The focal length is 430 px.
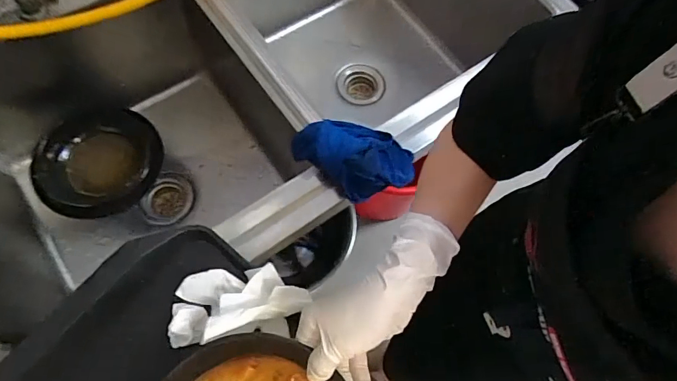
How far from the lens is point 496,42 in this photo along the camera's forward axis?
1.133 metres

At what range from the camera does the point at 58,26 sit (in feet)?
2.221

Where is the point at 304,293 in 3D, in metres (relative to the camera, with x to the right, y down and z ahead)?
(-0.033, 0.101, 0.423)

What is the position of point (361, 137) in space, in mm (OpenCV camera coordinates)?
(32, -75, 612)

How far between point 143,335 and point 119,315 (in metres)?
0.031

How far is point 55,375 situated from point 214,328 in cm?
17.7

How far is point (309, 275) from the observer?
1042 mm

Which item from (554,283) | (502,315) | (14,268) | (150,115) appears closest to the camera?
(554,283)

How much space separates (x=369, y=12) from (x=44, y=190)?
32.05 inches

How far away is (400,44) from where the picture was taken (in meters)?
1.082

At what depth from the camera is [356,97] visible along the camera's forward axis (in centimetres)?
105.4

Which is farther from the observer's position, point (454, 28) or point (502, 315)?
point (454, 28)

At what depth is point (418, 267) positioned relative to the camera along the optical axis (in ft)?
1.154

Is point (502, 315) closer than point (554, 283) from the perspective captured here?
No

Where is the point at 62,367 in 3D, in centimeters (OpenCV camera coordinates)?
(-26.5, 17.1, 41.5)

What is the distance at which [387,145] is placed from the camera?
2.019 feet

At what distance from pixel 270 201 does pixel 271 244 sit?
0.061m

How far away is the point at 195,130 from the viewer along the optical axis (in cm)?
101.3

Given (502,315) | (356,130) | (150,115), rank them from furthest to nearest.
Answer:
(150,115) → (356,130) → (502,315)

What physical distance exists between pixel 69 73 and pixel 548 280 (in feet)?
3.159

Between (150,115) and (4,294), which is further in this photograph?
(150,115)

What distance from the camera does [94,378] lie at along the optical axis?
1.395ft

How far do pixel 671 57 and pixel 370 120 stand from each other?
77.9 centimetres
